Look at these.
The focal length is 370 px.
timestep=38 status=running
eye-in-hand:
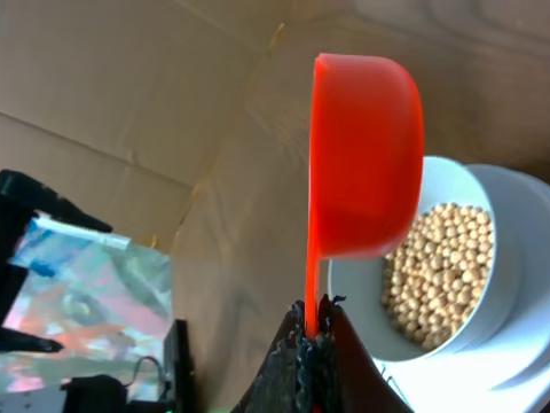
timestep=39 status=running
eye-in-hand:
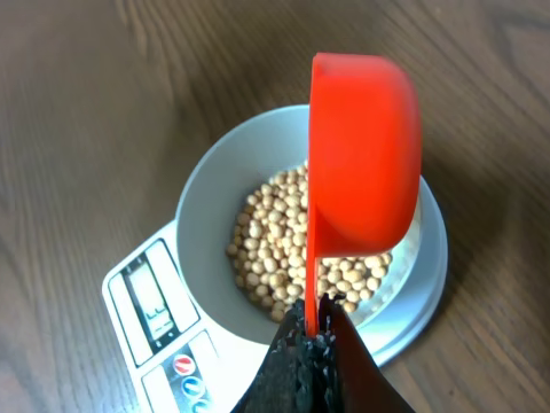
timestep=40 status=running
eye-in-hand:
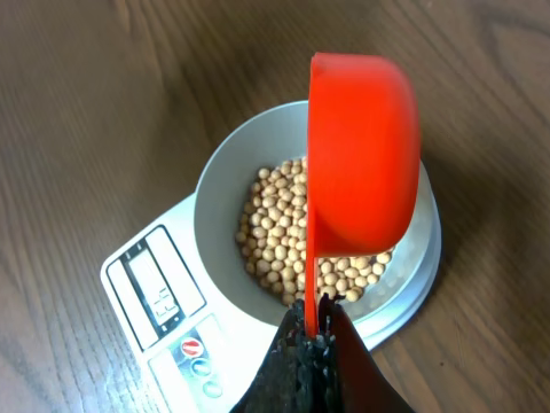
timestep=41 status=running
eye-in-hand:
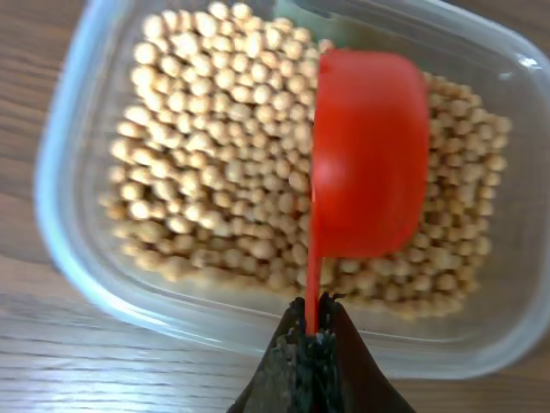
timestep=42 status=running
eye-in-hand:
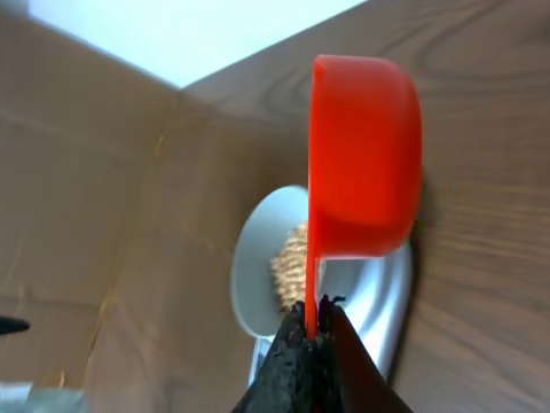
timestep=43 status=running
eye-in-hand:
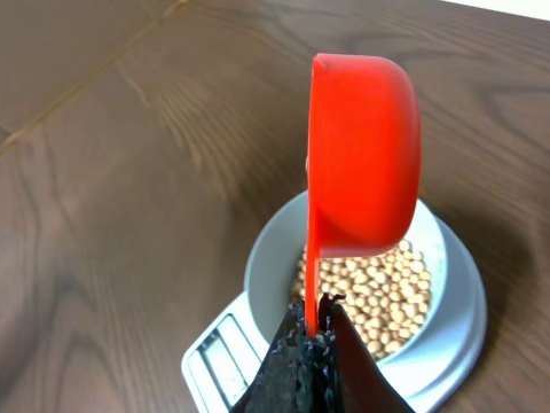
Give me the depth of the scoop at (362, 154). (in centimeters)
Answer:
about 8.7 centimetres
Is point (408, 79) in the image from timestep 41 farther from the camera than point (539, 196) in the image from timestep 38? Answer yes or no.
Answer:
no
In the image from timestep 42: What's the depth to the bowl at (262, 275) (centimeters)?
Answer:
about 34.5 centimetres
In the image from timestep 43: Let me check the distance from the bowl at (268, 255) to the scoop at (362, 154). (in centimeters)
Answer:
about 17.2 centimetres
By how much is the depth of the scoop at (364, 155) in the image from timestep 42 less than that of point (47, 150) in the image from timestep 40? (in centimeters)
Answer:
25.4 centimetres
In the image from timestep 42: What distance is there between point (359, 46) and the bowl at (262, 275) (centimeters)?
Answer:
about 28.4 centimetres
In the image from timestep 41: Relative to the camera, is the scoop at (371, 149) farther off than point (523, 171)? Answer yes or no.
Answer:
no
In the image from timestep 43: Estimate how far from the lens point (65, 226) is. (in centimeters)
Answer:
about 53.5 centimetres
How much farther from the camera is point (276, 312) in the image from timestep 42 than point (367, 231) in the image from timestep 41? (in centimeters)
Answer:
23.3 centimetres
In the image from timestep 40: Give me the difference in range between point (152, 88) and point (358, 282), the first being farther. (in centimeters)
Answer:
about 13.8 centimetres
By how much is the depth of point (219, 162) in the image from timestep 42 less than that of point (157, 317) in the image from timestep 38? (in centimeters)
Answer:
50.0 centimetres
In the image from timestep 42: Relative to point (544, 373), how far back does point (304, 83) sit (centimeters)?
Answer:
about 30.6 centimetres
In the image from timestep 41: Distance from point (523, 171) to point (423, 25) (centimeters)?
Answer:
about 6.4 centimetres
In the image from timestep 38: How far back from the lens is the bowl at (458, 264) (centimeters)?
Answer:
about 21.0 centimetres
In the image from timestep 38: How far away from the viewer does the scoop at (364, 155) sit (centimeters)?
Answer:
about 9.1 centimetres
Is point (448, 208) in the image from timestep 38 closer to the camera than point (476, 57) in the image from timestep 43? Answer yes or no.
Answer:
yes
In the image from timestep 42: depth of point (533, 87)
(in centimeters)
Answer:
about 24.5 centimetres
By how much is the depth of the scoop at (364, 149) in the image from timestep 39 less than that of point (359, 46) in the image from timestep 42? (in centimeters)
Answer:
33.2 centimetres
